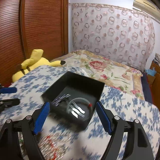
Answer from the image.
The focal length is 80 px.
Out of the box at (53,91) and point (111,79), closest to the camera is the box at (53,91).
The 3D distance between point (58,129) and the box at (53,91) comes to 10.9 centimetres.
Taking depth into account, point (31,43) and point (111,79) are 101.6 centimetres apart.
Along the viewing axis, point (29,63) lies beyond point (58,129) by 37.0 centimetres.
A straight line from point (94,100) to point (132,94) would be 62.7 centimetres long.
The distance between the lens and point (132,94) is 61.7 centimetres.
